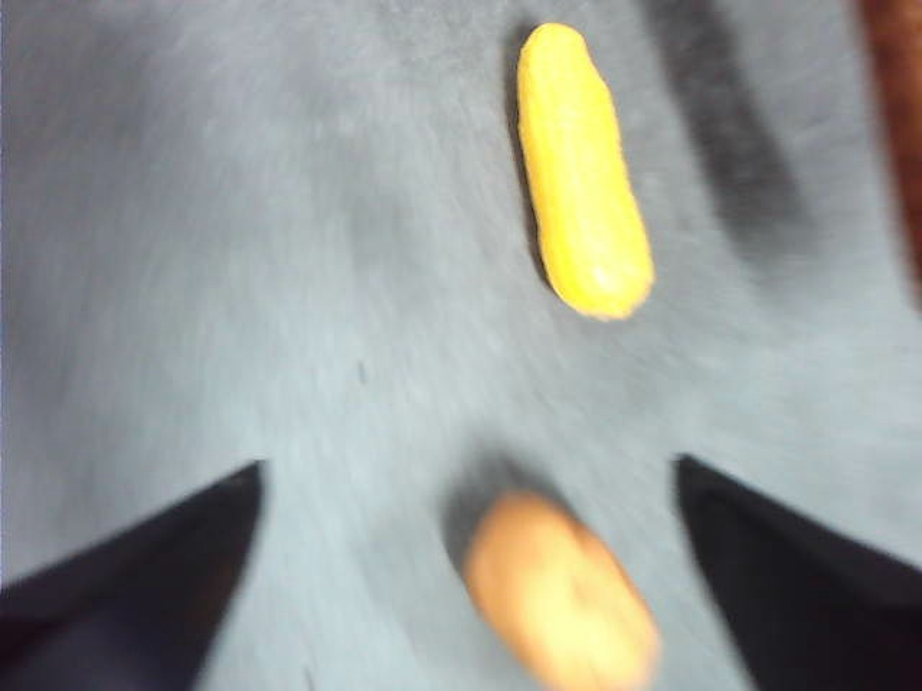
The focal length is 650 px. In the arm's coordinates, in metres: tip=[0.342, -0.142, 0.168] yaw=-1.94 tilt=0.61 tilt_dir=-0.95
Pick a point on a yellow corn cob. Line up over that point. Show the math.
Yellow corn cob: at (591, 223)
Where the gripper would land: (342, 460)
Offset right in the picture: about 0.098 m
Offset up in the picture: about 0.100 m
Picture right, in the arm's axes = (cos(yaw), sin(yaw)) = (cos(-1.94), sin(-1.94)) = (-0.361, -0.933)
Picture up, in the arm's axes = (-sin(yaw), cos(yaw)) = (0.933, -0.361)
Move = offset right * picture right + offset up * picture up = 0.098 * (-0.361, -0.933) + 0.100 * (0.933, -0.361) = (0.058, -0.128) m
Target = tip + move = (0.342, -0.142) + (0.058, -0.128) = (0.400, -0.270) m
Length of the move = sqrt(0.058^2 + (-0.128)^2) = 0.141 m
Lined up already (within 0.02 m)? 0.141 >= 0.02, so no
